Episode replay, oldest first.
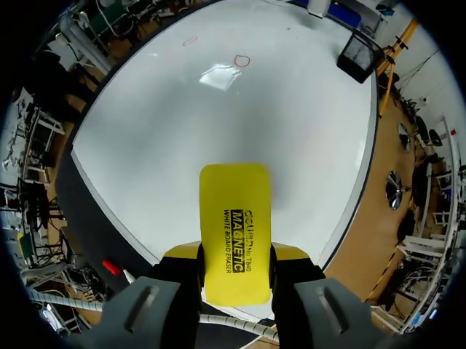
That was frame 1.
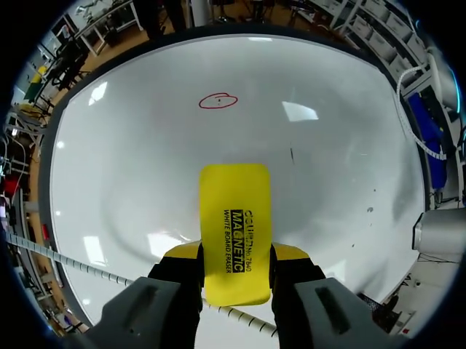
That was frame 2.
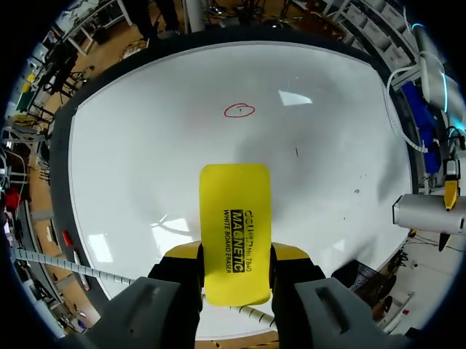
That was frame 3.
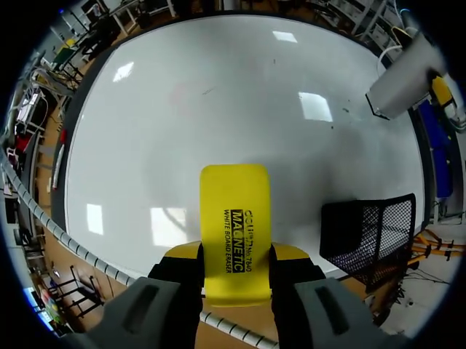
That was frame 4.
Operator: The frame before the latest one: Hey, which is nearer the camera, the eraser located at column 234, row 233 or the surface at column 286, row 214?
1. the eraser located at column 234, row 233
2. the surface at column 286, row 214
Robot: 1. the eraser located at column 234, row 233
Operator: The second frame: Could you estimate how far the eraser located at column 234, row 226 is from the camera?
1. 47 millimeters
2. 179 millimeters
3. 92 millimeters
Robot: 3. 92 millimeters
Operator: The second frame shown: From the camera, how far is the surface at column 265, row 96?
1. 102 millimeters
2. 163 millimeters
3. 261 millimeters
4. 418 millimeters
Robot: 2. 163 millimeters
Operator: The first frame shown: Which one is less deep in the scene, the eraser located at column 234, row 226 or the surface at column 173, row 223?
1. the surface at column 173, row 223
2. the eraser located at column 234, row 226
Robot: 2. the eraser located at column 234, row 226
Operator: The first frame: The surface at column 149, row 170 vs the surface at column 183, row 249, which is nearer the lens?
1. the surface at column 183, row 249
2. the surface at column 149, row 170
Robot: 1. the surface at column 183, row 249
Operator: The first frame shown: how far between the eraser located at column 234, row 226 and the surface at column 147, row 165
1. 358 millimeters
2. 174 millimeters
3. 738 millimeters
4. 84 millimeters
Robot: 2. 174 millimeters
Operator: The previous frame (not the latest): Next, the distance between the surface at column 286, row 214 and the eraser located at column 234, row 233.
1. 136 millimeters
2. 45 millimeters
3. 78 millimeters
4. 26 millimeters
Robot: 1. 136 millimeters
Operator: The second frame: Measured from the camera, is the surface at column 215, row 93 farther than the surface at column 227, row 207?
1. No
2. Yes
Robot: 2. Yes
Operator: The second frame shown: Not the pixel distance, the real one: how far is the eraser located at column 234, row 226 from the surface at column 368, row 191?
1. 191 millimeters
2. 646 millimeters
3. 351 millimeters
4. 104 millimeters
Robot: 1. 191 millimeters
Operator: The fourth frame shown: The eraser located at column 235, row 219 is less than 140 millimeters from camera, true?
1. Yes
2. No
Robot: 1. Yes
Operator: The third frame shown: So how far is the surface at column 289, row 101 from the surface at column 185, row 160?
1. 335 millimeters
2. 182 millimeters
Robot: 2. 182 millimeters
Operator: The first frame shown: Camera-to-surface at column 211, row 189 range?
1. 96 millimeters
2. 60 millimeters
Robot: 1. 96 millimeters
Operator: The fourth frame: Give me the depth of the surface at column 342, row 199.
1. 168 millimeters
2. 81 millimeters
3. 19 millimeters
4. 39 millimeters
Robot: 1. 168 millimeters
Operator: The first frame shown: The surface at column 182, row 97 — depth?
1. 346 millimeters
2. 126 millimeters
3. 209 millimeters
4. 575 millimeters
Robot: 3. 209 millimeters
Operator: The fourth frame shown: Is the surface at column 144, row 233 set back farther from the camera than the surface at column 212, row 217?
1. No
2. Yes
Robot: 2. Yes
